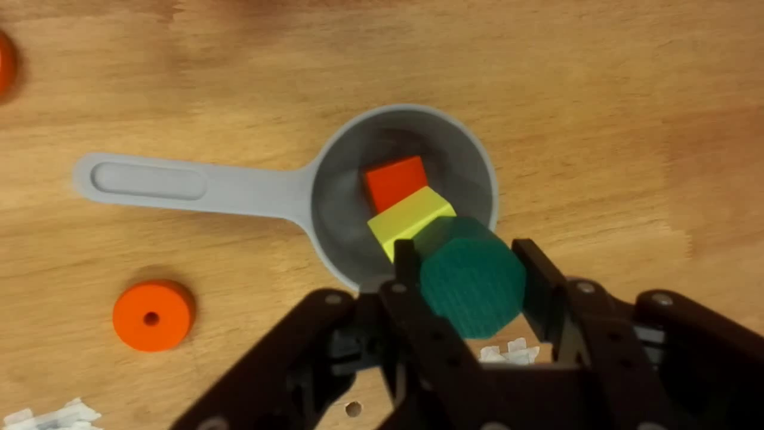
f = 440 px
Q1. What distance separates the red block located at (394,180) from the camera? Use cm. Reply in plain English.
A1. Along the camera's viewing axis, the red block located at (394,180) is 20.9 cm out.

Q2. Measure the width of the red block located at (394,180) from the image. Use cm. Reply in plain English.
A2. The red block located at (394,180) is roughly 1.8 cm across.

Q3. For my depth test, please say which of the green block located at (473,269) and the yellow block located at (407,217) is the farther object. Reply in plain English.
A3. Of the green block located at (473,269) and the yellow block located at (407,217), the more remote from the camera is the yellow block.

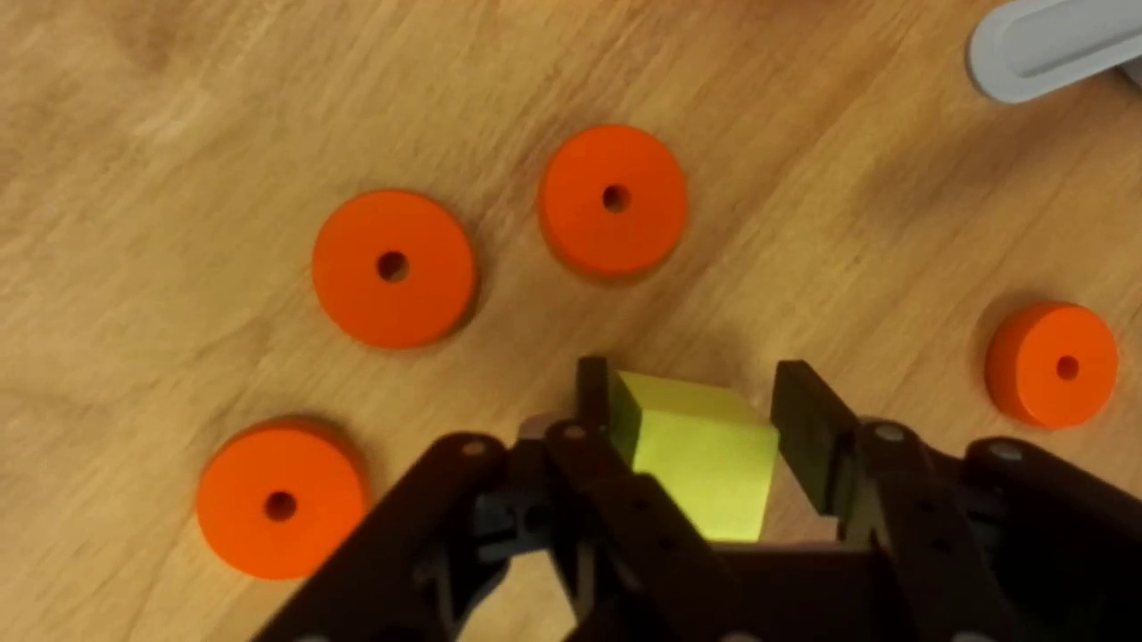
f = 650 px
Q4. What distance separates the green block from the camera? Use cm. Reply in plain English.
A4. Along the camera's viewing axis, the green block is 14.2 cm out.

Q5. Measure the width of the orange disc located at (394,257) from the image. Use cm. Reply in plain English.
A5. The orange disc located at (394,257) is roughly 3.6 cm across.

